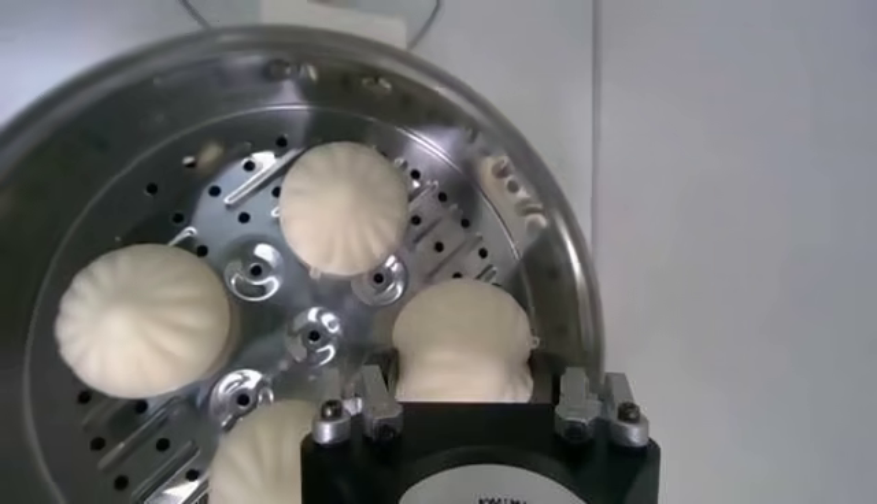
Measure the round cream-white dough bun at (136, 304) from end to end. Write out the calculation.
Physical size ≈ 7.5 cm
Endpoints: (118, 249), (166, 392)
Apparent size = √((166 − 118)² + (392 − 249)²) = 151 px
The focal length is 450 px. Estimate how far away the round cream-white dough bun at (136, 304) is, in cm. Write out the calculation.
Depth = focal length × physical size ÷ apparent size = 450 × 7.5 ÷ 151 = 22.4 cm
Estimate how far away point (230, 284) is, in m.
0.260
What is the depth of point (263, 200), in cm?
27.2
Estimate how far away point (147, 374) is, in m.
0.211
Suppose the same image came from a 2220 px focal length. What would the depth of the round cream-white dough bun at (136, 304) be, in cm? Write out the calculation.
Depth = focal length × physical size ÷ apparent size = 2220 × 7.5 ÷ 151 = 110.3 cm
